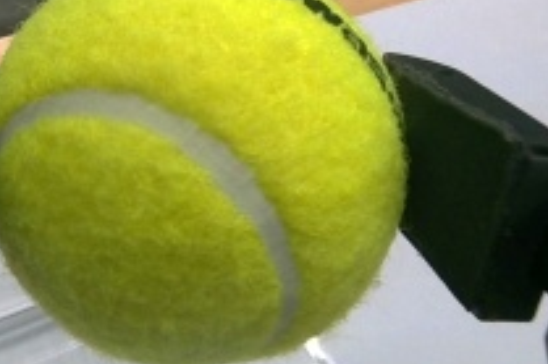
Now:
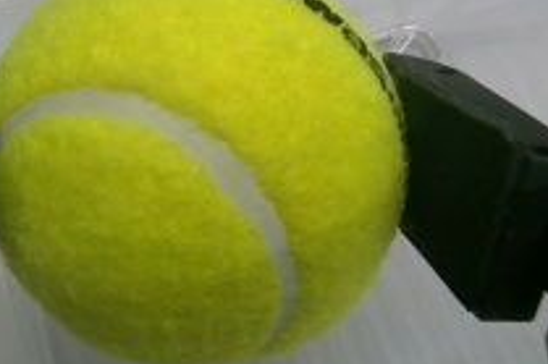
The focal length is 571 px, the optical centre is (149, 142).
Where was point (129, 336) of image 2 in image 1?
on the gripper
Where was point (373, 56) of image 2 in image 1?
on the gripper
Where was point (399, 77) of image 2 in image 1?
on the gripper
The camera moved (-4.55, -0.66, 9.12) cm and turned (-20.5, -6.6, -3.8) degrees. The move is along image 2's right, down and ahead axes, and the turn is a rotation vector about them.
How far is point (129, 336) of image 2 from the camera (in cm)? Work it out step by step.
Match in image 1: it moves with the camera, so can't triangulate
Depth by eye ≈ 8.8 cm
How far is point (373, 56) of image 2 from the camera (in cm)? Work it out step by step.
Match in image 1: it moves with the camera, so can't triangulate
Depth by eye ≈ 9.1 cm
